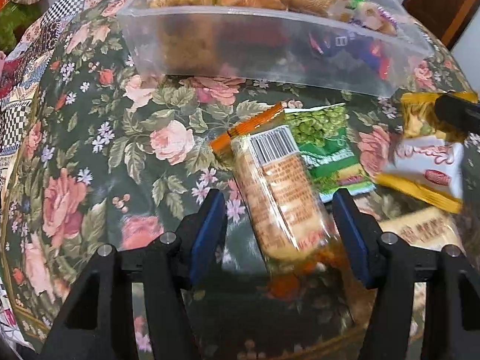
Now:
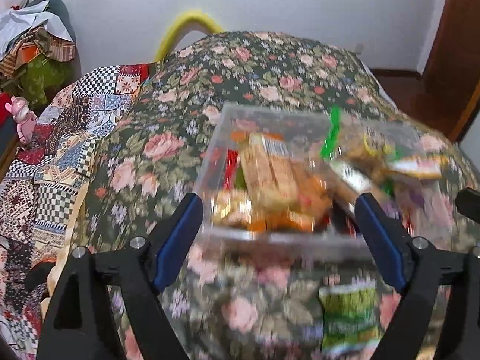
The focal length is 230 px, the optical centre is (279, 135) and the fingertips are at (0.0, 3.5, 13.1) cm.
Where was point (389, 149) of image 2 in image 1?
out of view
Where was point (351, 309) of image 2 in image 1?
[316, 132]
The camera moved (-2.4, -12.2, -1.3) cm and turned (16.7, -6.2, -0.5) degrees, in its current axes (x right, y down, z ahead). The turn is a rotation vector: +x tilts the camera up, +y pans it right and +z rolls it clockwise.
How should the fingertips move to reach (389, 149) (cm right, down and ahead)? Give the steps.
Same point in image 1: out of view, so can't triangulate
Depth by eye ≈ 22.3 cm
Right of the camera ≈ 11.6 cm
Down from the camera ≈ 1.5 cm
Offset = (right, down, depth) - fingertips = (11.6, 1.5, 22.3) - (0.0, 3.5, 13.1) = (11.6, -2.0, 9.2) cm
Between the fingers? no
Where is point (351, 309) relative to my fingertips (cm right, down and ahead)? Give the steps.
Same point in image 1: (316, 132)
Lens distortion: too large to triangulate
Depth by eye ≈ 15.8 cm
Right of the camera ≈ 6.5 cm
Down from the camera ≈ 16.0 cm
Offset = (right, down, depth) - fingertips = (6.5, 16.0, 15.8) - (0.0, 3.5, 13.1) = (6.5, 12.5, 2.7) cm
Between the fingers? no
